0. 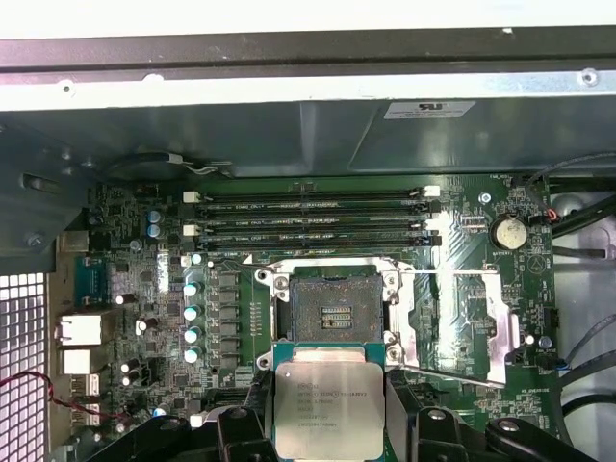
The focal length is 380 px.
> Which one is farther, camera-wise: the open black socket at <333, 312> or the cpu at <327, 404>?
open black socket
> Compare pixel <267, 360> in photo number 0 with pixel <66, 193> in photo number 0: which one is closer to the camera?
pixel <66, 193> in photo number 0
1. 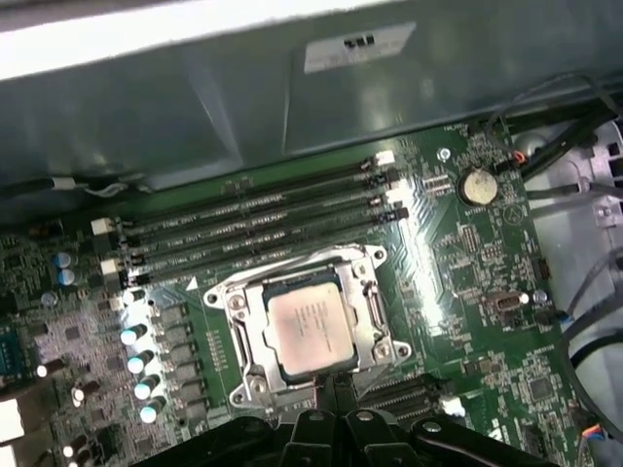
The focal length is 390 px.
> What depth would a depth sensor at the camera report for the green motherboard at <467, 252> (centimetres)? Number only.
22.3
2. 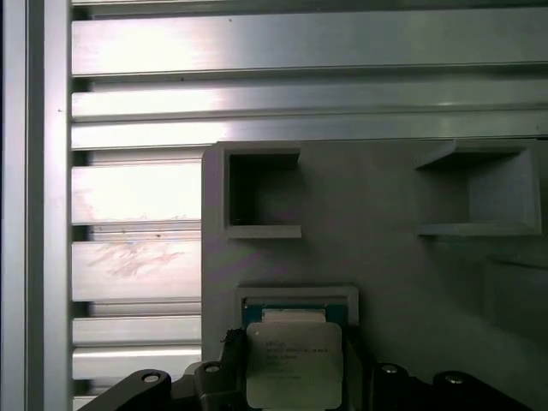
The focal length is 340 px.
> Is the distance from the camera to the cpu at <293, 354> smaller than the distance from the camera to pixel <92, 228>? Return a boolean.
True
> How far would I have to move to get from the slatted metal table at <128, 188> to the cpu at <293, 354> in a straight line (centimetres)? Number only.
11.8
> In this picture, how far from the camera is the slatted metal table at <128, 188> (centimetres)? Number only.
18.0
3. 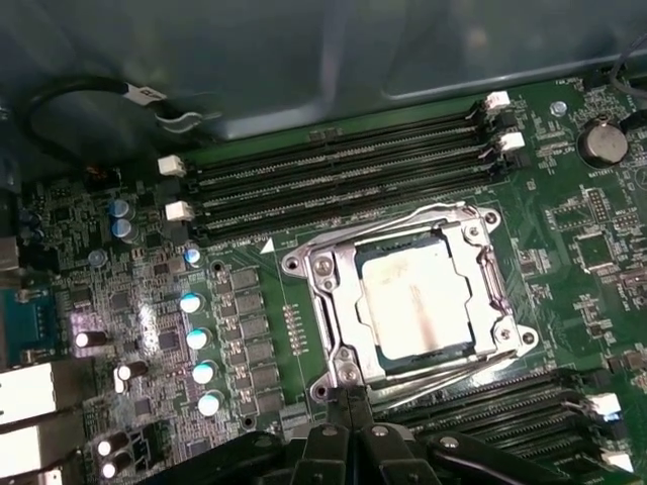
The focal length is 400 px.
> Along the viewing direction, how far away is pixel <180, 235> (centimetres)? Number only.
16.0
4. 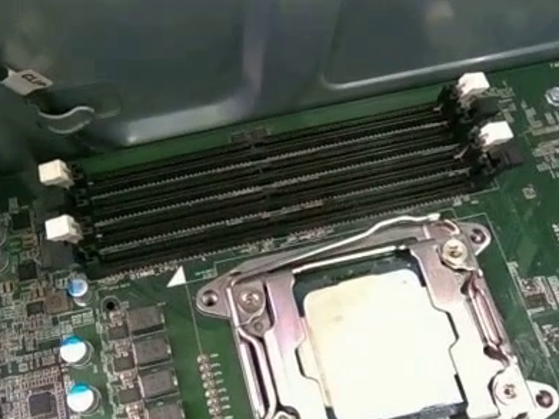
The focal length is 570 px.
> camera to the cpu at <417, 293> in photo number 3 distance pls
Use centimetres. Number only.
17.0
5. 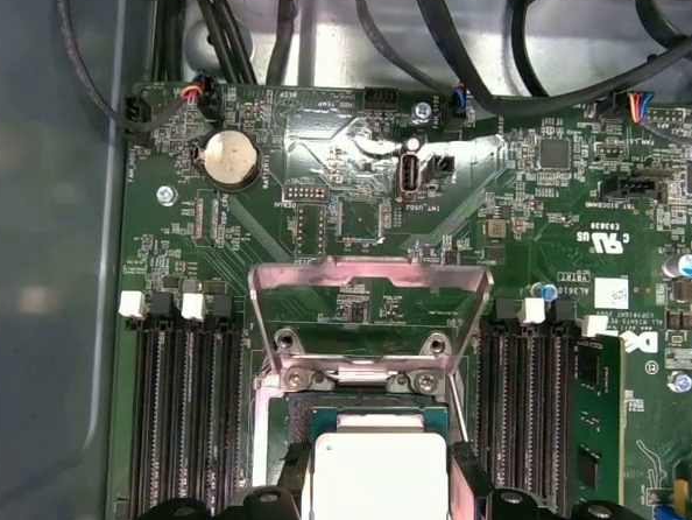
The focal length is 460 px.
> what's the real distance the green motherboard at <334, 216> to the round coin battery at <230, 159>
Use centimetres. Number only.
4.3
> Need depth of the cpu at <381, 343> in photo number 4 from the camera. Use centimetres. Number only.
17.6
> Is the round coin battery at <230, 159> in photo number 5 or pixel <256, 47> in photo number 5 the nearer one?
round coin battery at <230, 159> in photo number 5
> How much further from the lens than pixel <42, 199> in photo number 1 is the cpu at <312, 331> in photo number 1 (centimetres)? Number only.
3.4
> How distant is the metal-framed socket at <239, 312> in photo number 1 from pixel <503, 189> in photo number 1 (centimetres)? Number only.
16.8
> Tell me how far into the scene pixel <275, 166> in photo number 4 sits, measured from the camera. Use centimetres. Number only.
20.3
